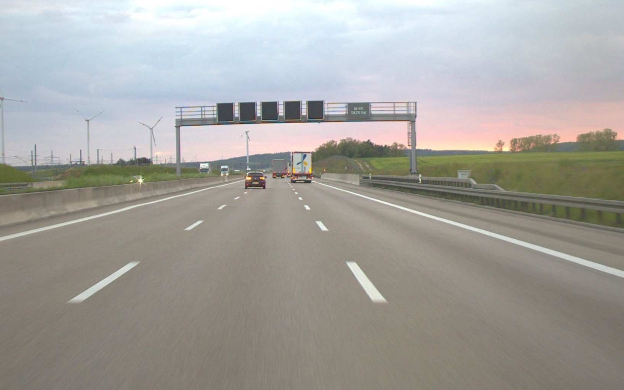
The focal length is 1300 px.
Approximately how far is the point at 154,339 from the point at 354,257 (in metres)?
10.9

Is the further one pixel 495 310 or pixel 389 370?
pixel 495 310

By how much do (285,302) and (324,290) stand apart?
61.8 inches

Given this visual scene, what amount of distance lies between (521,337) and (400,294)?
3989 millimetres

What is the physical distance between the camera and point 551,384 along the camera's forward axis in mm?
9332

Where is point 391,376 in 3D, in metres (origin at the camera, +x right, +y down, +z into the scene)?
(0.58, 1.33, 9.58)

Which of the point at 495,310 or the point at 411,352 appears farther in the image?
the point at 495,310

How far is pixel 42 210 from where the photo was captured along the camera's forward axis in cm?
3749

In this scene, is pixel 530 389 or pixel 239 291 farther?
pixel 239 291

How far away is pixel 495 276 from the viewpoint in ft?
61.4

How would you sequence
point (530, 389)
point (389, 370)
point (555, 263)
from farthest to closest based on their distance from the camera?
point (555, 263) > point (389, 370) > point (530, 389)

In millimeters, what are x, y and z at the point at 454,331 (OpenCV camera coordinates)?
(1337, 1276, 12266)

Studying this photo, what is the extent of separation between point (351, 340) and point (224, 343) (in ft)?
3.75

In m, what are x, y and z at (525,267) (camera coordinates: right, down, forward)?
(3.34, 1.13, 20.44)

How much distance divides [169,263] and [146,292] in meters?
4.57

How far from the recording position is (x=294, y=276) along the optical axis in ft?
60.2

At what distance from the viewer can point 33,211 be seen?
1428 inches

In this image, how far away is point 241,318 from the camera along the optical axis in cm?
1331

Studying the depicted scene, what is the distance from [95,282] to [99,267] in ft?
7.46

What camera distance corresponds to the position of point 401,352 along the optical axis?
1088cm

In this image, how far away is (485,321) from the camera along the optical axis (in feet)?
43.2

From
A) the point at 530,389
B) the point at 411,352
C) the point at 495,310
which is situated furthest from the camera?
the point at 495,310

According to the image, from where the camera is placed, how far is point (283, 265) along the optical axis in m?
20.1
